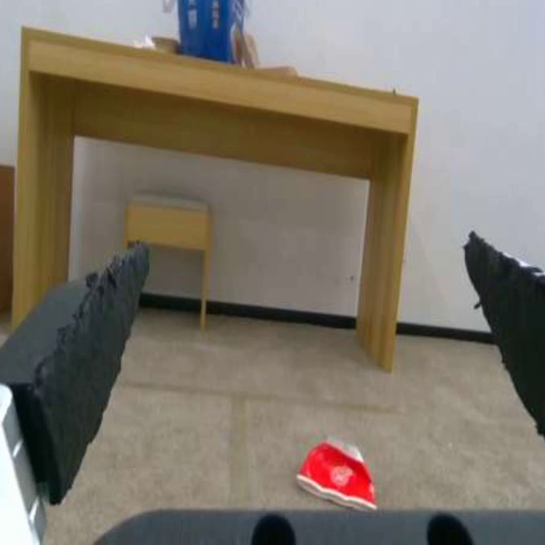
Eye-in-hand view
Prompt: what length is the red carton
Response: about 14.9 centimeters

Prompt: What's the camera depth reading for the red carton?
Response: about 81.1 centimeters

